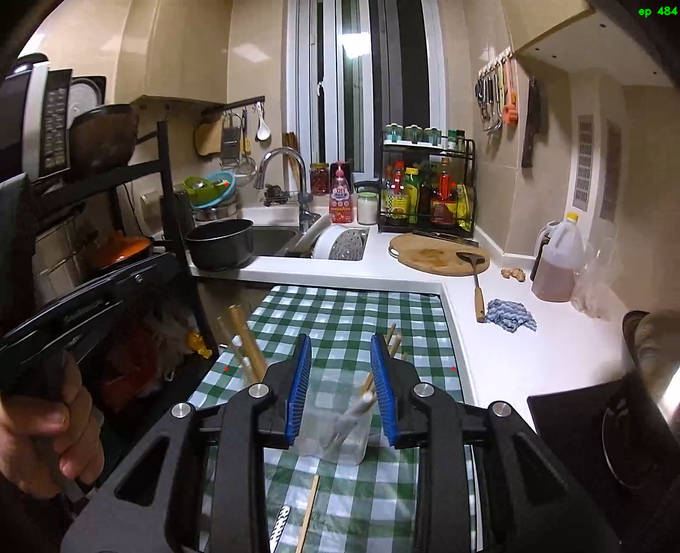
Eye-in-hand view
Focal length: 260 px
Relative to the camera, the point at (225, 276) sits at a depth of 0.782 m.
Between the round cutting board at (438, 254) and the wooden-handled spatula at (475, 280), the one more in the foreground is the wooden-handled spatula.
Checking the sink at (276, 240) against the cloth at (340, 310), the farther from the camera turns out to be the sink.
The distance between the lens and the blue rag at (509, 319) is 0.474 m.
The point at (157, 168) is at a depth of 0.584 m.
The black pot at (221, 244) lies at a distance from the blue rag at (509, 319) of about 0.757 m.
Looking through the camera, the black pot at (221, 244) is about 0.682 m away.
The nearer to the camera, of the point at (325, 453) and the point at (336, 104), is the point at (325, 453).
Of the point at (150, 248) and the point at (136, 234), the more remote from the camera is the point at (136, 234).
